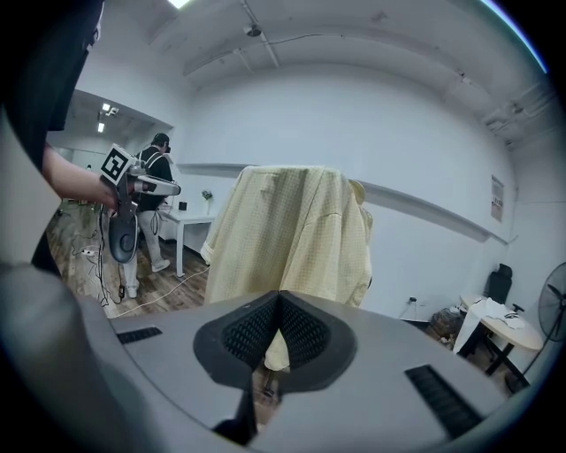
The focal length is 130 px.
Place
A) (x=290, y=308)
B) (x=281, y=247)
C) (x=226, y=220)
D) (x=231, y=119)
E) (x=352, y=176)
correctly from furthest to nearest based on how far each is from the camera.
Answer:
(x=231, y=119) > (x=352, y=176) > (x=226, y=220) > (x=281, y=247) > (x=290, y=308)

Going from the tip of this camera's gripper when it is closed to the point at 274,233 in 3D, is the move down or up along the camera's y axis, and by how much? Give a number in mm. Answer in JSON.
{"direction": "up", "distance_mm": 37}

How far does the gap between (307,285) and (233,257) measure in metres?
0.179

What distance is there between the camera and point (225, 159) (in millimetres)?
1553

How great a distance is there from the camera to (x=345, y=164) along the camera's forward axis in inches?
45.61

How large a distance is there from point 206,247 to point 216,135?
6.395ft

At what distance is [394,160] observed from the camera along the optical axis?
1003 millimetres

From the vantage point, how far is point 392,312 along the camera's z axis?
115.4 cm

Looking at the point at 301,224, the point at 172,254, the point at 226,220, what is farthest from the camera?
the point at 172,254

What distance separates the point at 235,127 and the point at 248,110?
29.2cm

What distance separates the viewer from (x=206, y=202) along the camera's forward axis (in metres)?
1.784

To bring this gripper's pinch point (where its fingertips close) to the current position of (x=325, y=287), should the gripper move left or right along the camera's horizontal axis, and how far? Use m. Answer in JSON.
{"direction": "right", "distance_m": 0.081}

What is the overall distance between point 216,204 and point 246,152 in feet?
2.657

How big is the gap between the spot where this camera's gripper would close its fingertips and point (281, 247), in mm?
172

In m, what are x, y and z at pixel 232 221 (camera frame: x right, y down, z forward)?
(-0.125, -0.009, 0.314)

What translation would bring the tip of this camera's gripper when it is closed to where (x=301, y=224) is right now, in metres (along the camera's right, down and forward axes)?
(0.039, -0.055, 0.142)

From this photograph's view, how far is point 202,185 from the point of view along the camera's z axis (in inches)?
70.15

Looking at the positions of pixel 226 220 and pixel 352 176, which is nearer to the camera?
pixel 226 220

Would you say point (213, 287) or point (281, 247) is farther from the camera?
point (213, 287)

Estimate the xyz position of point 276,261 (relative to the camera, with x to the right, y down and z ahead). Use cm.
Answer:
(-1.6, 7.8, 28.5)

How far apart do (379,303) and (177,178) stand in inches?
138.98

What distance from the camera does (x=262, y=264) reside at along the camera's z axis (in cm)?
28.8

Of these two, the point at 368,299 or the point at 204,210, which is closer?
the point at 368,299

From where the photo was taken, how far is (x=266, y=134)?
136.0cm

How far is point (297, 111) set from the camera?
1.229 metres

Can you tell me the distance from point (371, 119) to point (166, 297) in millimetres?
2797

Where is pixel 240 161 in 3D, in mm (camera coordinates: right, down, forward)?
(-527, -772, 1490)
